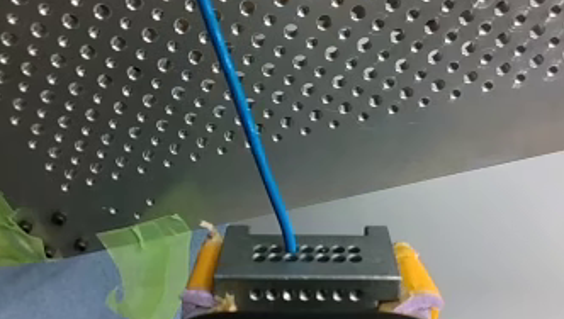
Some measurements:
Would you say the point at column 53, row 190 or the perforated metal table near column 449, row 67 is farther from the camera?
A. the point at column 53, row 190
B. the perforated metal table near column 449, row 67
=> A
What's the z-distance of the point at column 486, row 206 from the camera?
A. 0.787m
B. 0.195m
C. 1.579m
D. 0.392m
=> D
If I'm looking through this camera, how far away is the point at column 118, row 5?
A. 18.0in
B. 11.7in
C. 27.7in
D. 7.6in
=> B
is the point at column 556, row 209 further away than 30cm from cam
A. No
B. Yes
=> B
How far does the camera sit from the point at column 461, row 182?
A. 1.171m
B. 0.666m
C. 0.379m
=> C
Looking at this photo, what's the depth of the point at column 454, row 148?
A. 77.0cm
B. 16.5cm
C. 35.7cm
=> C
